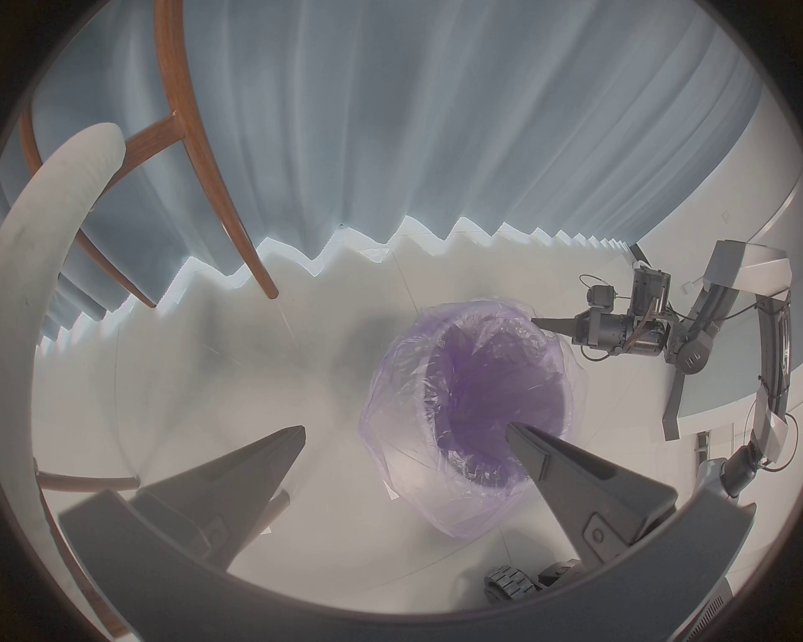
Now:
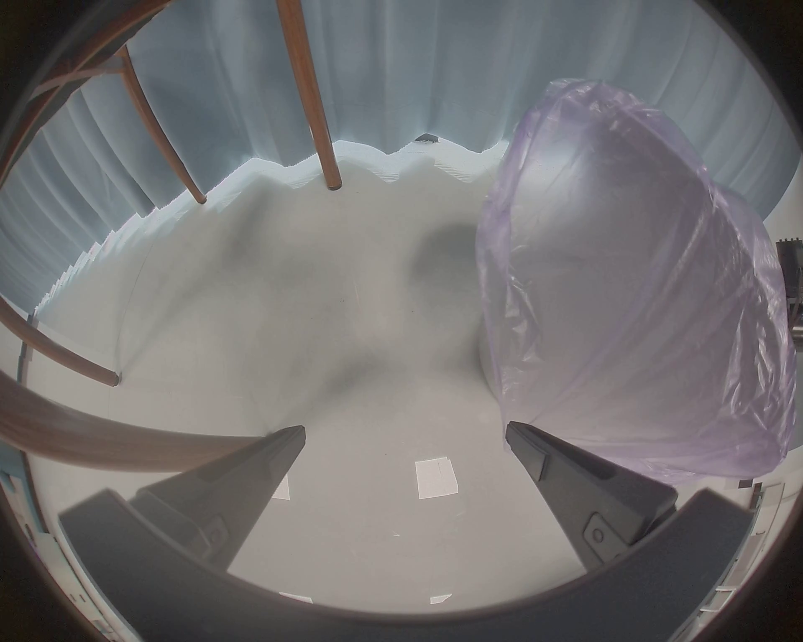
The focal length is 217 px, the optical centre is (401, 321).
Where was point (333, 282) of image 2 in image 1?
[293, 386]
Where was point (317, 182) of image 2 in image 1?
[256, 286]
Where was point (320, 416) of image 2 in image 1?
[309, 472]
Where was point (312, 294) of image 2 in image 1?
[280, 397]
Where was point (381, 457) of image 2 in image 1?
[349, 486]
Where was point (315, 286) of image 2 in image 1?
[281, 390]
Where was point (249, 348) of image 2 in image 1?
[248, 441]
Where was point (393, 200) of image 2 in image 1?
[321, 305]
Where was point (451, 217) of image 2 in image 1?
[365, 316]
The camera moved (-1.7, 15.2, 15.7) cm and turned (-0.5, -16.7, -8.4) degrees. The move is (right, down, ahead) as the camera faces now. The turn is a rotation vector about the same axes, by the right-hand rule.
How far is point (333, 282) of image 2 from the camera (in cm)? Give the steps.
In image 1: (293, 386)
Lens distortion: too large to triangulate
Depth ~ 28.1 cm
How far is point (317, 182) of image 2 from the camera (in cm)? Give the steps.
In image 1: (256, 286)
Lens distortion: too large to triangulate
Depth ~ 36.8 cm
